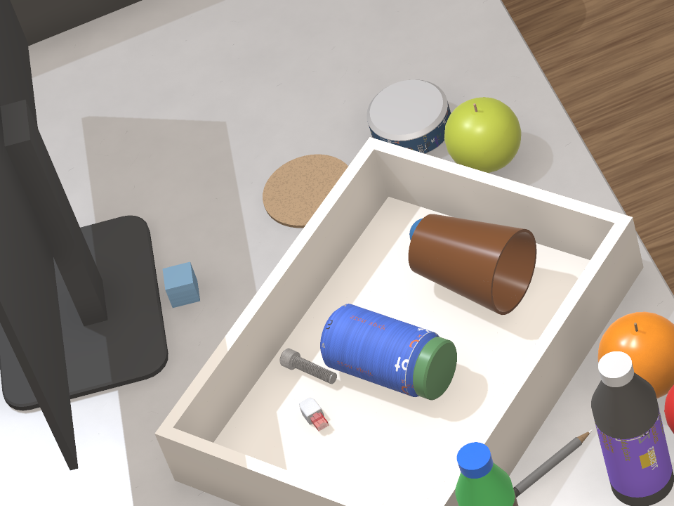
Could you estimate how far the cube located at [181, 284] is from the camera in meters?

3.01 m

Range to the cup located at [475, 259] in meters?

2.88 m

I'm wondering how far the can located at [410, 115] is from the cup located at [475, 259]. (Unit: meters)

0.26 m

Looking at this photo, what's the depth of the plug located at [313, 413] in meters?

2.88 m

